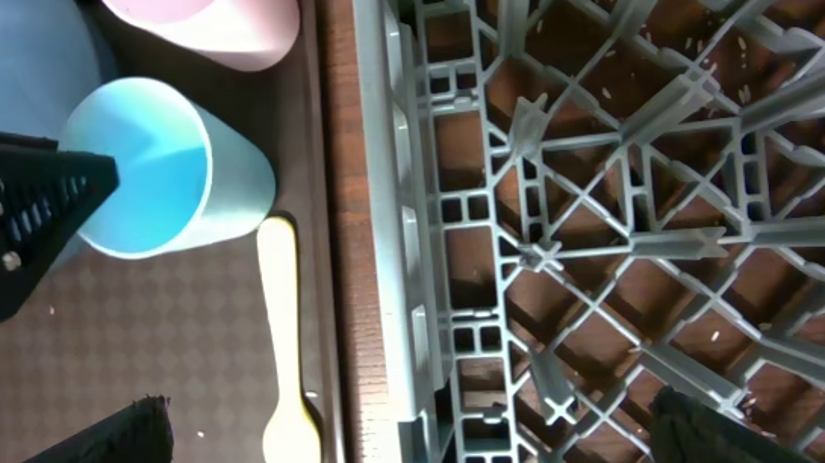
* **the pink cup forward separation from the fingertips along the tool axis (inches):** 6.7
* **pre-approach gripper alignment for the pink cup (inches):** left: 3.0; up: 3.0
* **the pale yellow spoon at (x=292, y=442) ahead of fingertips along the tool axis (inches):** 5.4
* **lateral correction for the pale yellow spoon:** left
